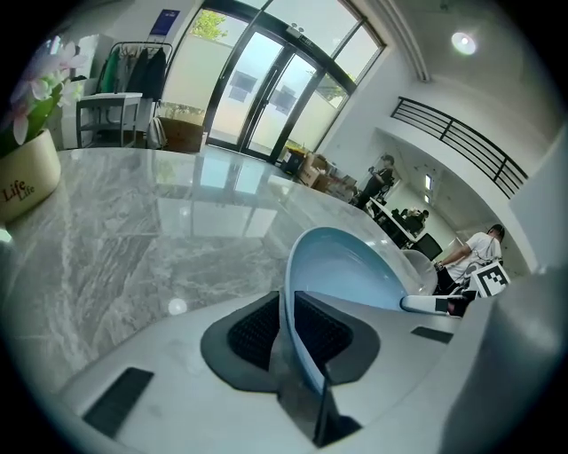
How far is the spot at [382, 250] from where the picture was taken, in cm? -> About 37 cm from the camera.
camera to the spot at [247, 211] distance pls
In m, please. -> It's roughly 0.19 m from the lens.
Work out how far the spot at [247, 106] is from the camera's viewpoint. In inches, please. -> 76 in, roughly.
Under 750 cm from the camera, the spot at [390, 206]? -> Yes.
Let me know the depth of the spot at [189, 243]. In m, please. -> The camera is 0.12 m from the spot at [189, 243].
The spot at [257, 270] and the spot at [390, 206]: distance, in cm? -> It comes to 723 cm.
